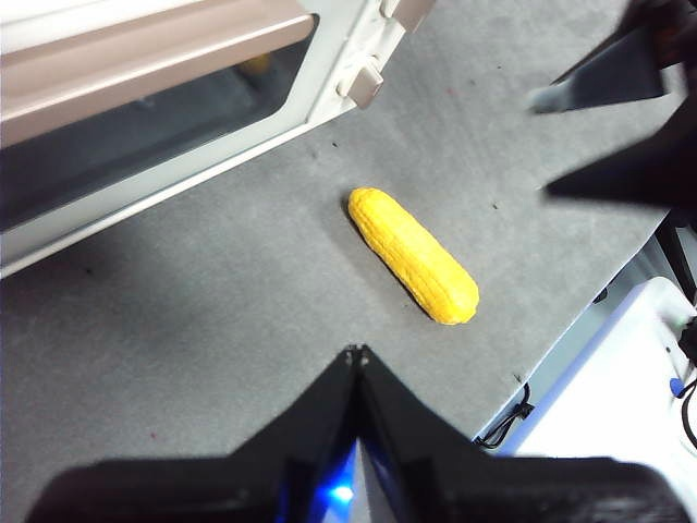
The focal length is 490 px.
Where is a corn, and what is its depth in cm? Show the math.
Position in the image: (437, 280)
Opposite edges: (352, 192), (470, 317)
Size in the image = √((470 − 352)² + (317 − 192)²) = 172 px
Real size ≈ 13.3 cm
Distance = focal length × real size ÷ size in the image = 490 × 13.3 ÷ 172 = 37.9 cm
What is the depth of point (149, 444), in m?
0.29
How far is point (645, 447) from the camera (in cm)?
43.4
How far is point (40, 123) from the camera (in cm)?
14.8
